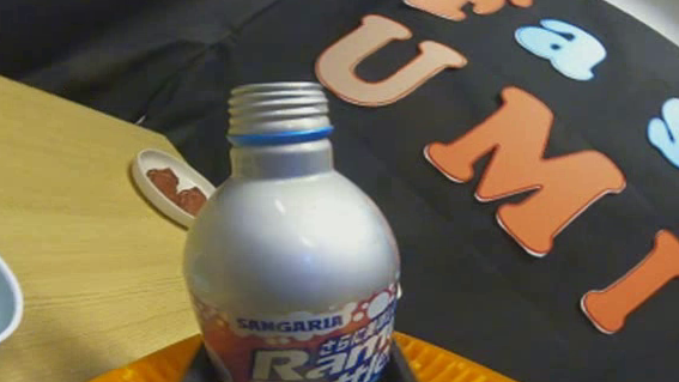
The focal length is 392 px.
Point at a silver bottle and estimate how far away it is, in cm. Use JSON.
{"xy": [292, 258], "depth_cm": 9.2}
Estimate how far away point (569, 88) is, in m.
0.654
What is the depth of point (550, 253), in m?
0.638
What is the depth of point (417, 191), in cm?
77.4
